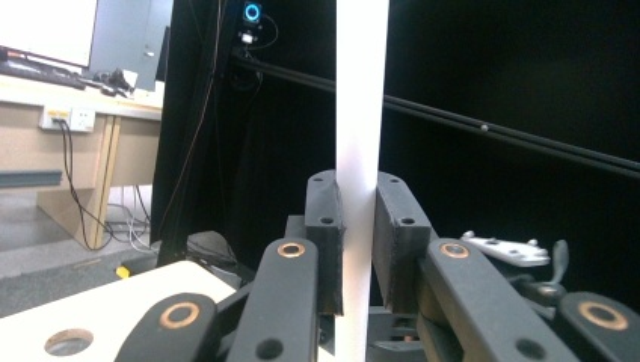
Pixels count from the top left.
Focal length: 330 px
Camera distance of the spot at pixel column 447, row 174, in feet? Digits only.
3.4
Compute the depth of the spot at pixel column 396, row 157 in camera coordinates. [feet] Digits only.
3.6
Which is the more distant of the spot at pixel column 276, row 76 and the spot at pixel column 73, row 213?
spot at pixel column 73, row 213
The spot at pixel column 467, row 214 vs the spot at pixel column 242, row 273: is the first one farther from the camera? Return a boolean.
false
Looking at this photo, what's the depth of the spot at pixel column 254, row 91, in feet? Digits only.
4.8
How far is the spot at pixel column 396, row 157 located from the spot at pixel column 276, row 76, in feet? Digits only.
2.0
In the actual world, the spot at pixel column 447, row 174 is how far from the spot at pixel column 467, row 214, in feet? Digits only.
0.5
